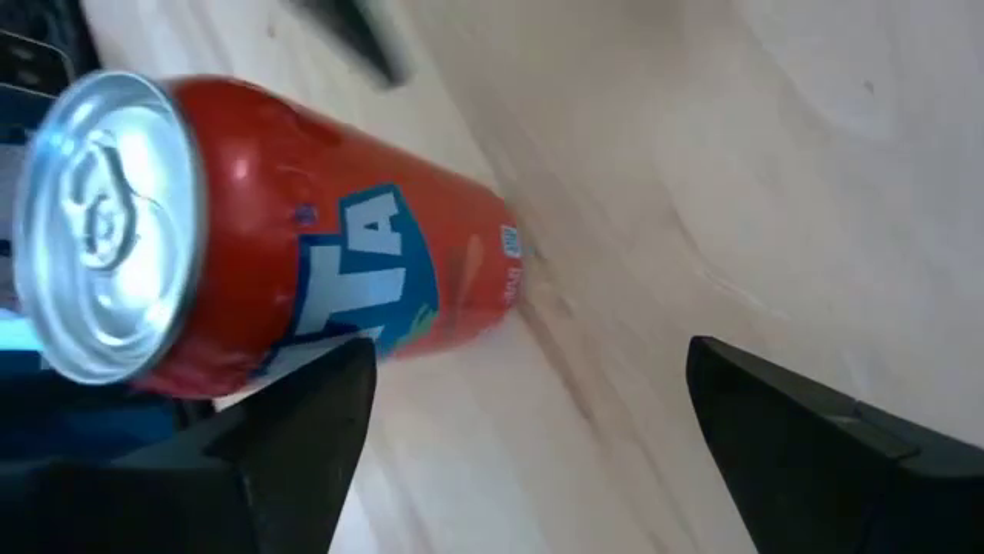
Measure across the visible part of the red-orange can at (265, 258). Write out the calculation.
Actual span: about 5.0 cm
Edge pixels: (259, 371), (276, 96)
Span in pixels = sqrt((276 - 259)^2 + (371 - 96)^2) = 276 px
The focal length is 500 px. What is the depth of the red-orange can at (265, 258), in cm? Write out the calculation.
Distance from the camera = focal length * actual span / span in pixels = 500 * 5.0 / 276 = 9.1 cm
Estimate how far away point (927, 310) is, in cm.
13.2
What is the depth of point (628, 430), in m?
0.166
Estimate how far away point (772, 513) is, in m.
0.082
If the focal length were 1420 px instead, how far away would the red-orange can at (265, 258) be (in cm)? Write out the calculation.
Distance from the camera = focal length * actual span / span in pixels = 1420 * 5.0 / 276 = 25.7 cm
